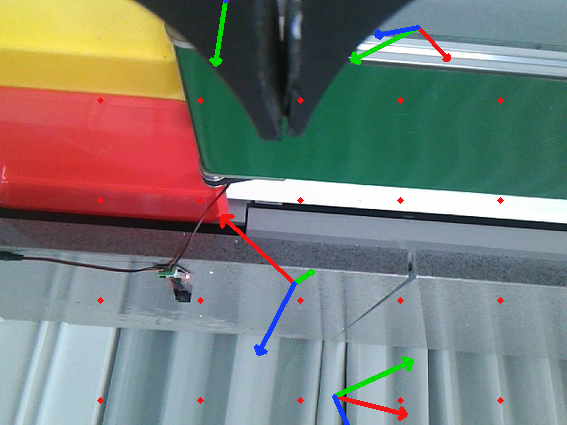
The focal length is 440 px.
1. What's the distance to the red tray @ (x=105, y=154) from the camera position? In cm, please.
Relative to the camera, the red tray @ (x=105, y=154) sits at a depth of 51.1 cm.
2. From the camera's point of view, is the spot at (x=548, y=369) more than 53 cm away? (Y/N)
Y
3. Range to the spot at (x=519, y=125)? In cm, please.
In camera coordinates, the spot at (x=519, y=125) has a depth of 31.2 cm.
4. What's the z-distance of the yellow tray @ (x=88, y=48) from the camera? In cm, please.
The picture puts the yellow tray @ (x=88, y=48) at a depth of 35.6 cm.
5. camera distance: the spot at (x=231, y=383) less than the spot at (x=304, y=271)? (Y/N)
N
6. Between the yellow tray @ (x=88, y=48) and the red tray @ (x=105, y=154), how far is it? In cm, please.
From the red tray @ (x=105, y=154) to the yellow tray @ (x=88, y=48) it is 17.3 cm.
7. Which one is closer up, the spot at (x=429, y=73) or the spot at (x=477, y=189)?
Of the spot at (x=429, y=73) and the spot at (x=477, y=189), the lower depth value goes to the spot at (x=429, y=73).
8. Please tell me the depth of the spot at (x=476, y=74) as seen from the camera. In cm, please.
Judging by eye, the spot at (x=476, y=74) is 27.2 cm from the camera.
